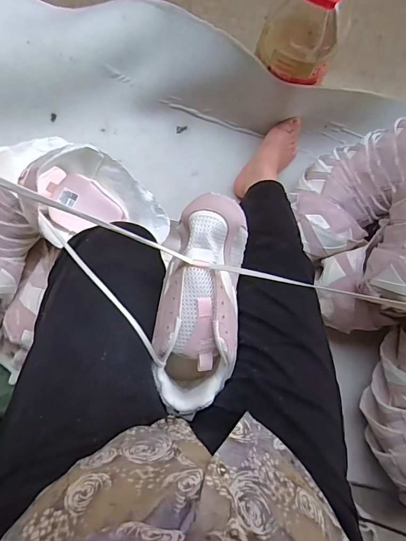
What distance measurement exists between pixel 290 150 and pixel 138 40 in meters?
0.399

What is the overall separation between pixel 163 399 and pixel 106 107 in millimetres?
665

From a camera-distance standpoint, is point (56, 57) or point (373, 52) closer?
point (56, 57)

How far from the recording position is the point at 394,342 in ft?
2.399

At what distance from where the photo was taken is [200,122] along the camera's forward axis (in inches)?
34.36

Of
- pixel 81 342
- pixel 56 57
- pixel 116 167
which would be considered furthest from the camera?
pixel 56 57

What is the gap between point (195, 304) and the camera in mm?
422

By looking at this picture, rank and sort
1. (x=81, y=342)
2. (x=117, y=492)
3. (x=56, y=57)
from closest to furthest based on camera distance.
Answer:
1. (x=117, y=492)
2. (x=81, y=342)
3. (x=56, y=57)

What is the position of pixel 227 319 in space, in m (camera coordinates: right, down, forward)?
(0.026, 0.054, 0.427)

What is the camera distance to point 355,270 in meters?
0.680

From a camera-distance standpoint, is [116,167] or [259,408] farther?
[116,167]

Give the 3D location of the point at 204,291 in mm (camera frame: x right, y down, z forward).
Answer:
(1, 22, 425)

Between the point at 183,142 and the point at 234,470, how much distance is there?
2.340ft

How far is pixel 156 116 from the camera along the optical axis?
85.7 cm

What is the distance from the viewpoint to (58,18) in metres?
0.833

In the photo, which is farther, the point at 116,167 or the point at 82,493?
the point at 116,167

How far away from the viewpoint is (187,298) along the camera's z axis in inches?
16.59

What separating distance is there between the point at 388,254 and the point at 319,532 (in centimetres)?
43.2

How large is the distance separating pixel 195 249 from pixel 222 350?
0.372ft

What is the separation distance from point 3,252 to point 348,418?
670 millimetres

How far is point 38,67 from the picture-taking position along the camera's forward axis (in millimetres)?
806

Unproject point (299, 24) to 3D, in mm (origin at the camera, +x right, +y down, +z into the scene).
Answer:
(161, -413, 657)

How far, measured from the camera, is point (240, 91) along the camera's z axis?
2.767ft
